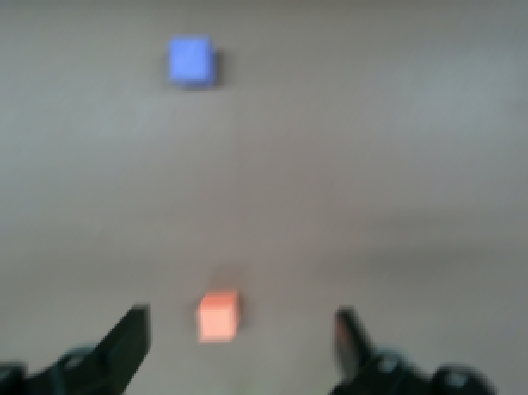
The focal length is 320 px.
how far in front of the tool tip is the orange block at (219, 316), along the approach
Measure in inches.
Approx. 15.2 inches.
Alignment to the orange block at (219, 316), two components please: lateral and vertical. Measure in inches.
Adjust 2.7 inches to the left and 7.8 inches down.
